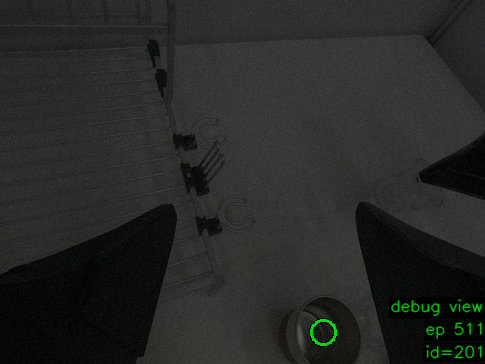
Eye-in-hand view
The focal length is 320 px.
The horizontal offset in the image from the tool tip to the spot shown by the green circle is 3 in to the right.
